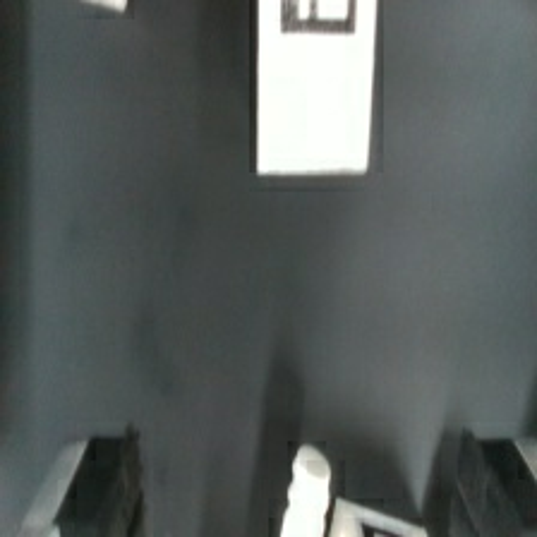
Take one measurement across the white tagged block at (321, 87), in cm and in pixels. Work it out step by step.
Actual size: about 3.0 cm
Edge pixels: (257, 87), (370, 87)
Apparent size = 370 - 257 = 113 px
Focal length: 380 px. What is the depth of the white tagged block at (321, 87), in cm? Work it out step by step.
Depth = focal length * actual size / apparent size = 380 * 3.0 / 113 = 10.1 cm
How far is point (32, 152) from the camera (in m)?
0.130
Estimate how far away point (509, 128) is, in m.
0.134
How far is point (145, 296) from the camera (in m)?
0.140
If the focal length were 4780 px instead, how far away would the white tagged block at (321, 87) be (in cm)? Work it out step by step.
Depth = focal length * actual size / apparent size = 4780 * 3.0 / 113 = 126.9 cm
